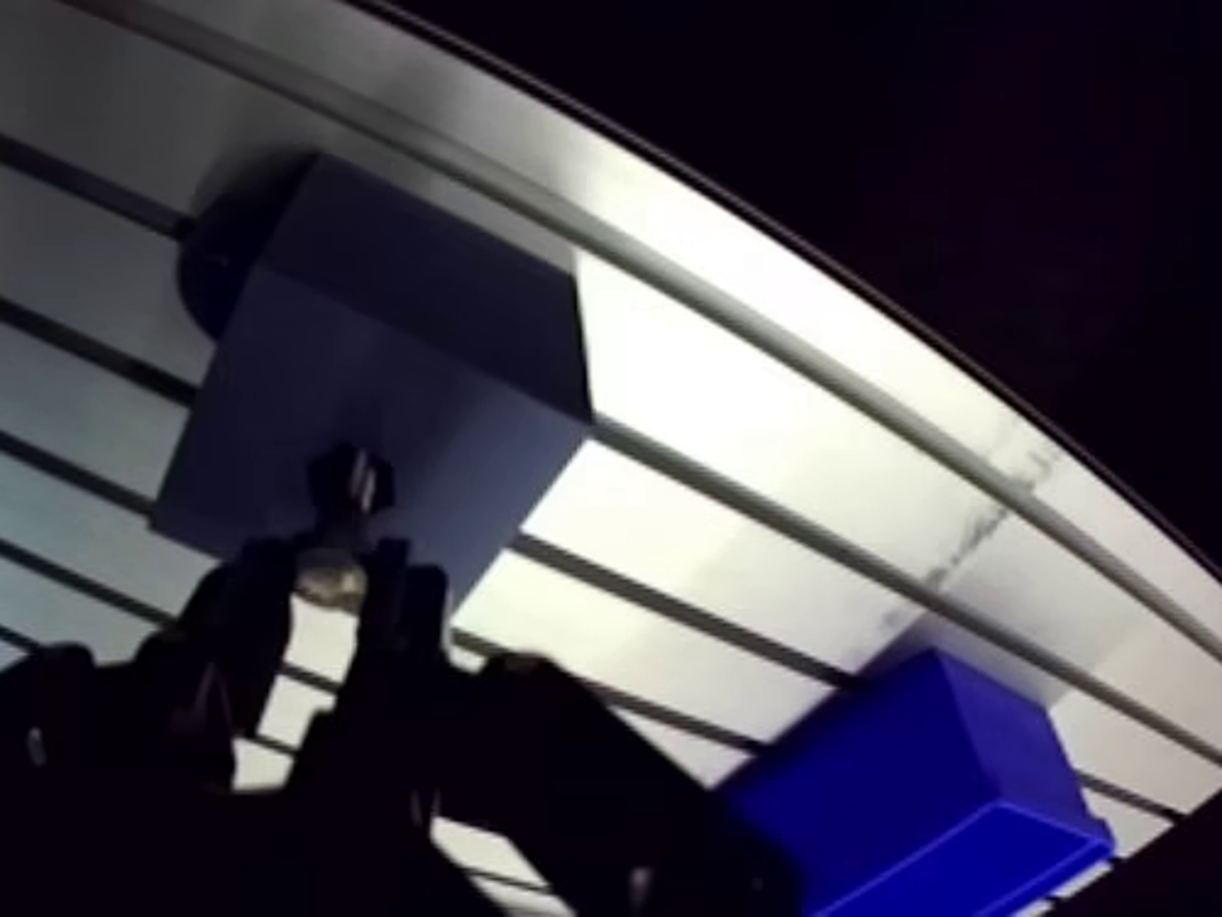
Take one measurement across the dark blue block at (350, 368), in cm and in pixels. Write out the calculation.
Actual span ≈ 7.5 cm
Opposite edges: (218, 349), (586, 402)
Apparent span = √((586 - 218)² + (402 - 349)²) = 372 px
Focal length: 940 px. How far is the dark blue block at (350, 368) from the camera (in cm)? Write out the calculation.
Depth = focal length × actual span / apparent span = 940 × 7.5 / 372 = 19.0 cm
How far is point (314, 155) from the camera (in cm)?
22.2
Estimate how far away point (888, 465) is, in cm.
27.7
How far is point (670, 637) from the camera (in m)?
0.326
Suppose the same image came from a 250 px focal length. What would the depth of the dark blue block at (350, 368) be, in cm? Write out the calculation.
Depth = focal length × actual span / apparent span = 250 × 7.5 / 372 = 5.0 cm
